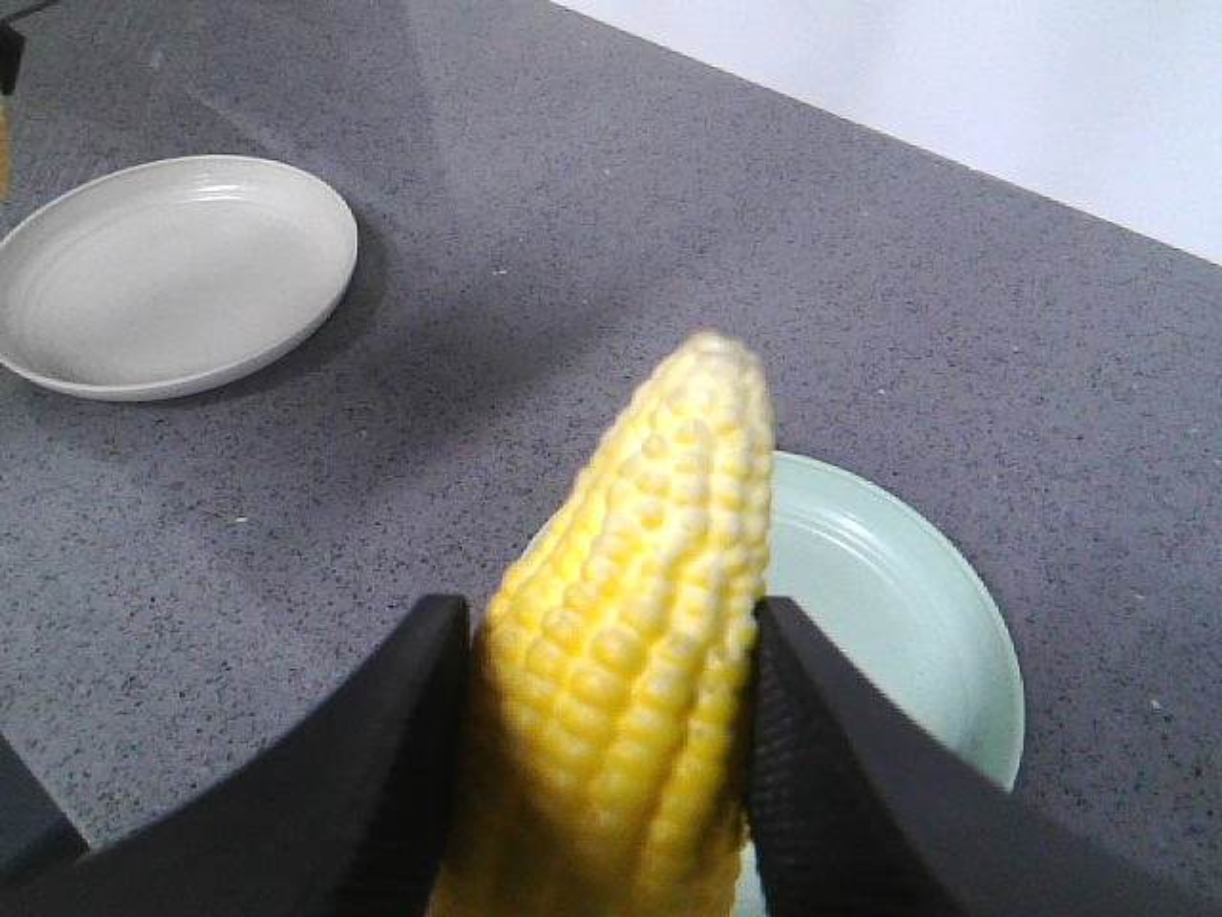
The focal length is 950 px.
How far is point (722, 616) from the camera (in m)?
0.106
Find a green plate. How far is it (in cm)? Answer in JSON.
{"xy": [871, 572], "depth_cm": 39.3}
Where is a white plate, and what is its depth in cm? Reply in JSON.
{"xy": [172, 276], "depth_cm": 52.7}
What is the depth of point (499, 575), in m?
0.401
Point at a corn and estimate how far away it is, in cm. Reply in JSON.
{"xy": [604, 746], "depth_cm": 10.0}
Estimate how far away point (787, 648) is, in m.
0.101
